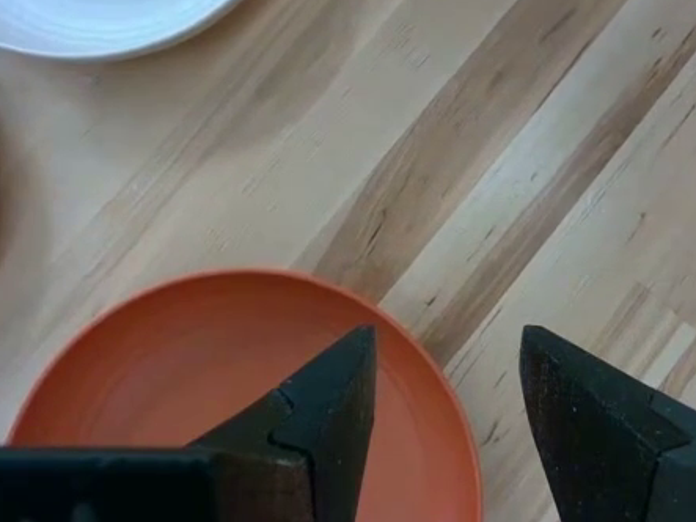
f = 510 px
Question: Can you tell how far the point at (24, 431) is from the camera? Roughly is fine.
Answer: Roughly 0.23 m.

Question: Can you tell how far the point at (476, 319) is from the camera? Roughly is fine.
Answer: Roughly 0.24 m.

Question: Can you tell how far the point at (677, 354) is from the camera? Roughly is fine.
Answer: Roughly 0.23 m.

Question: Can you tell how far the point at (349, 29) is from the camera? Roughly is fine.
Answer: Roughly 0.26 m.

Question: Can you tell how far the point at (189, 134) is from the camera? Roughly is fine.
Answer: Roughly 0.26 m.

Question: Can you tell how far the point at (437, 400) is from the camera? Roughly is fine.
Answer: Roughly 0.22 m.

